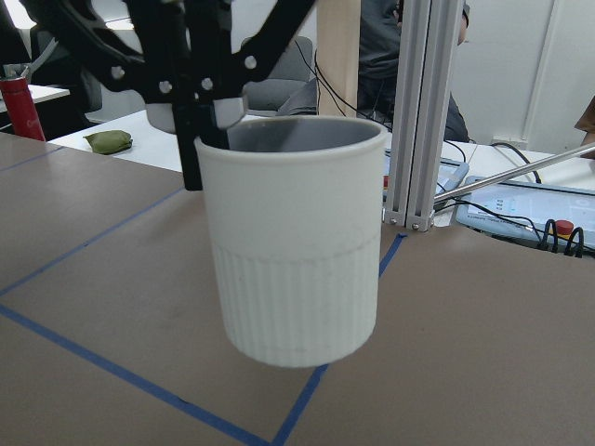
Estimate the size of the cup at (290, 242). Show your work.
Physical size: about 13.2 cm
Endpoints: (290, 117), (290, 366)
Size in the image = 366 - 117 = 249 px
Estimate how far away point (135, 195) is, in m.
0.749
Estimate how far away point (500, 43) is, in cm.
212.6
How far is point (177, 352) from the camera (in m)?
0.431
